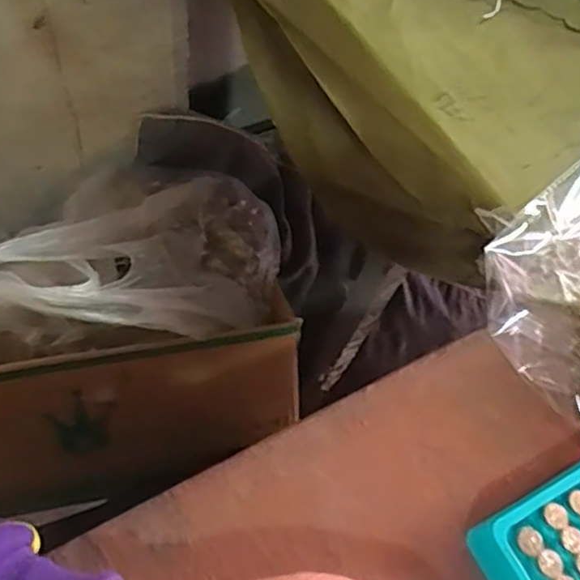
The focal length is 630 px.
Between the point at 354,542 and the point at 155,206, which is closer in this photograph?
the point at 354,542

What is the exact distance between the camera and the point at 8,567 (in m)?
0.278

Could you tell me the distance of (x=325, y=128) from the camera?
0.573m

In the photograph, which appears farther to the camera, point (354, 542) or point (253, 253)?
point (253, 253)

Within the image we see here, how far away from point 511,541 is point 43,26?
602 millimetres

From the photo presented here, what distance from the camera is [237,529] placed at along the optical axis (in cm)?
32.7

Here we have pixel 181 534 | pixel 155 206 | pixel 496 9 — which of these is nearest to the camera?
pixel 181 534

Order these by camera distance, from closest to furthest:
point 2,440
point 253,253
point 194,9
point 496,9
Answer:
point 496,9 → point 2,440 → point 253,253 → point 194,9

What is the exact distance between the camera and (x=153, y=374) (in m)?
0.610

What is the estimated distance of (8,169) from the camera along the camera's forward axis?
73.3 cm

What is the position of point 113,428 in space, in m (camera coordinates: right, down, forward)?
(-0.175, 0.134, 0.624)

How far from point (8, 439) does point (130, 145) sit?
0.406 m

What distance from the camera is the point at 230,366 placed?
630 mm

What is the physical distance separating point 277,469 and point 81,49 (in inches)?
20.68

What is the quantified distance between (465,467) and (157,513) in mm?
165

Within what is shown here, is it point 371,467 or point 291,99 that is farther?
point 291,99

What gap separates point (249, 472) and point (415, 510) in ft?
0.287

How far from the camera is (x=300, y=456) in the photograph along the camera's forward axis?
1.134 ft

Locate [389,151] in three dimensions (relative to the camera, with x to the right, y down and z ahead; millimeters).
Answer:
(69, -99, 444)

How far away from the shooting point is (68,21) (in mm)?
623

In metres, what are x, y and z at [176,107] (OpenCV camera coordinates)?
(-0.154, -0.248, 0.827)

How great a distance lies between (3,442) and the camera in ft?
1.965

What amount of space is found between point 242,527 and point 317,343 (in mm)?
512
